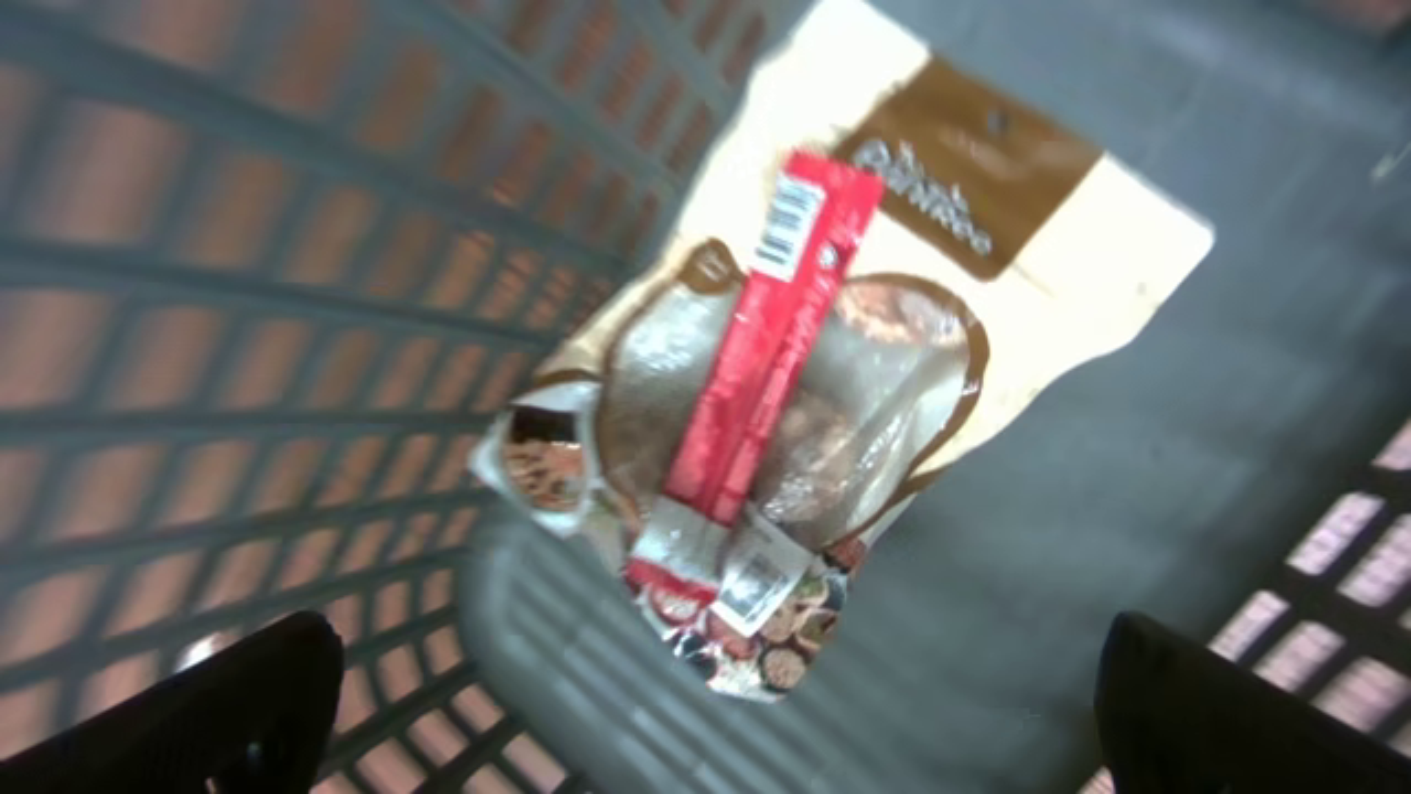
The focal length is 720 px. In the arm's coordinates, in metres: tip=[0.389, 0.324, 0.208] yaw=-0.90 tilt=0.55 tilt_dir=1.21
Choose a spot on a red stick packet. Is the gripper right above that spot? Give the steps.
Red stick packet: at (761, 331)
Where the gripper would land: (842, 505)
Offset right in the picture ≈ -0.027 m
Offset up in the picture ≈ 0.058 m
Picture right, in the arm's axes = (cos(yaw), sin(yaw)) = (cos(-0.90), sin(-0.90)) = (0.622, -0.783)
Picture up, in the arm's axes = (-sin(yaw), cos(yaw)) = (0.783, 0.622)
Move = offset right * picture right + offset up * picture up = -0.027 * (0.622, -0.783) + 0.058 * (0.783, 0.622) = (0.029, 0.057) m
New position = tip + move = (0.389, 0.324) + (0.029, 0.057) = (0.418, 0.381) m
Distance to move = sqrt(0.029^2 + 0.057^2) = 0.064 m
Lined up (within 0.02 m)? 0.064 >= 0.02, so no
